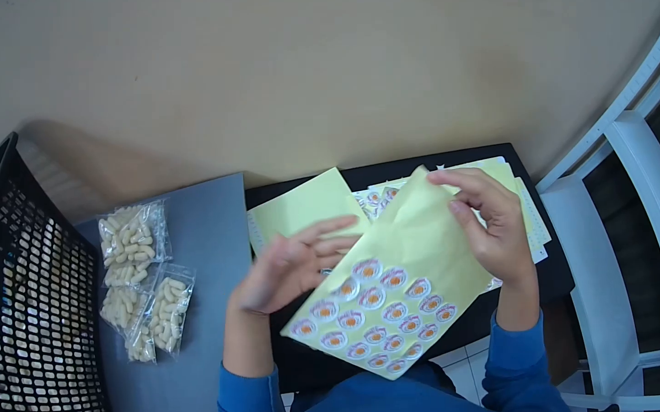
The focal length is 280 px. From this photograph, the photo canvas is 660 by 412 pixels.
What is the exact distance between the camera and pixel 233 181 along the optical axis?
0.483m

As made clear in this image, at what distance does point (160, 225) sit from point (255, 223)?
182 millimetres

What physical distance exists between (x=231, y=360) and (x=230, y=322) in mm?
48

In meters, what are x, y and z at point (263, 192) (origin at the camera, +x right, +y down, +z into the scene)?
(-0.132, -0.025, 0.547)

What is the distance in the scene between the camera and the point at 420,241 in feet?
0.820

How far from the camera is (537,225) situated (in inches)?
19.42

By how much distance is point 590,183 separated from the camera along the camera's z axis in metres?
0.791

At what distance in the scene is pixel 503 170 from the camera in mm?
534

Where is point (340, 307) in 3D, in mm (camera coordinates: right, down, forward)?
(9, 98, 260)

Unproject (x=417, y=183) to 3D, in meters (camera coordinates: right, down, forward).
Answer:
(0.075, -0.020, 0.235)

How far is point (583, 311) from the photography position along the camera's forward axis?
0.638 meters

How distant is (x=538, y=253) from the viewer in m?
0.466

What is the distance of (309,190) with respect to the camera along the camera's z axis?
21.18 inches

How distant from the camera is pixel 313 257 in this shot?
0.916ft

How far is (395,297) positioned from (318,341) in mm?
93
